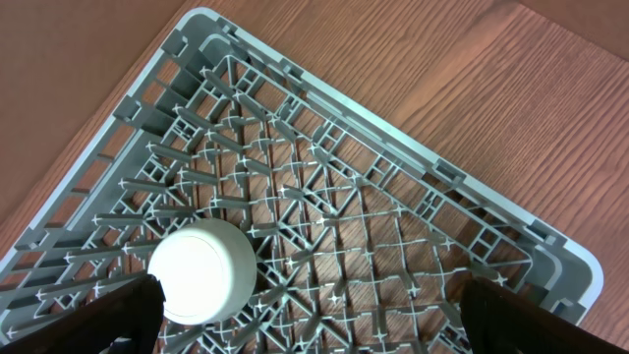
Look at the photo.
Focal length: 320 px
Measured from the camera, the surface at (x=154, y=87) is 16in away.
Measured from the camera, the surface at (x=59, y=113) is 18in away.
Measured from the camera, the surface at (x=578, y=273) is 11in away.
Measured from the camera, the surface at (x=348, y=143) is 16in away.
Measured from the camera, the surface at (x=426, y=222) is 14in away.
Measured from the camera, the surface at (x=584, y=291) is 10in away.
